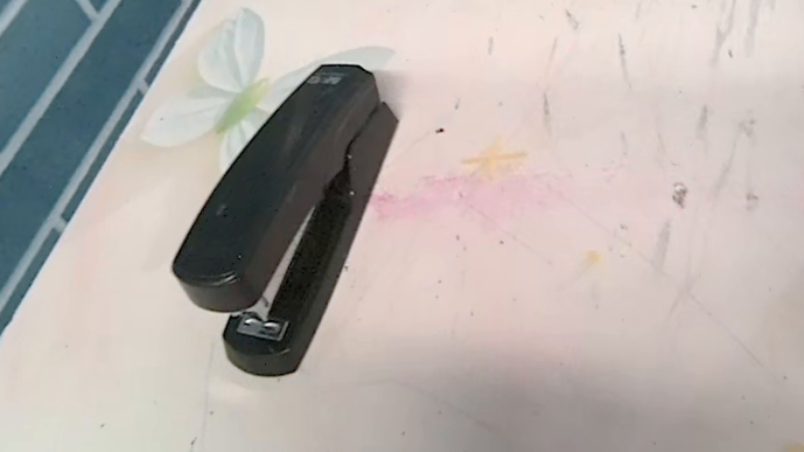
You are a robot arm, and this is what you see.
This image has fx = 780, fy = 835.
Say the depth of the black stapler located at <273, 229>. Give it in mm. 241 millimetres
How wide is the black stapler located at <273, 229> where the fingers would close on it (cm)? 5.1 centimetres
